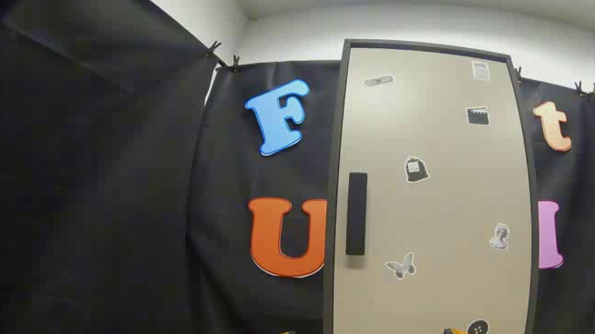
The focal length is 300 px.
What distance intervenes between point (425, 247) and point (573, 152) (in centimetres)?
97.7

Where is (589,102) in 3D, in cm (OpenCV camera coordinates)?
(125.8, -42.0, 79.1)

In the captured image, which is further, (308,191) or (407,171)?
(308,191)

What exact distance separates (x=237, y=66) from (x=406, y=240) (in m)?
1.196

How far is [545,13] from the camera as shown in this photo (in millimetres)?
1274

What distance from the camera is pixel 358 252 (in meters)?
0.438

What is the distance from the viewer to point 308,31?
1830mm

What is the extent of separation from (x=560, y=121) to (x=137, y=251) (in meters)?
1.696

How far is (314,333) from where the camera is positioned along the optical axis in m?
0.774

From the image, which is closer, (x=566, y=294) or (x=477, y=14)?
(x=566, y=294)

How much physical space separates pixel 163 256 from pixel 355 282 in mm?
746

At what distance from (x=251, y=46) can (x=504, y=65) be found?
1792 mm

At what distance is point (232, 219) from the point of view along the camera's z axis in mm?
987

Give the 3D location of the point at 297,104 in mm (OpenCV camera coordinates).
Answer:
(-10, -282, 1138)

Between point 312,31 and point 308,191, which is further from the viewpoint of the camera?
point 312,31

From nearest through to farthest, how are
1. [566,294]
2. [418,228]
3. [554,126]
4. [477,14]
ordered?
[418,228] < [566,294] < [554,126] < [477,14]

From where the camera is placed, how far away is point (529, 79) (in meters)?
0.951

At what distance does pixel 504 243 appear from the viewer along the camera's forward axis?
1.253 ft

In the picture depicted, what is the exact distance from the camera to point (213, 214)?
1008mm

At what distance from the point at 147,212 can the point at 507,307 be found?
1027mm

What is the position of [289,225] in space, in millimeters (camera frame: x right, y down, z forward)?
(-31, 210, 926)

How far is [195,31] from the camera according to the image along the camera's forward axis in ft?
5.210

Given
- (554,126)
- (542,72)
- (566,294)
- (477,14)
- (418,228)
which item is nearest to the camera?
(418,228)
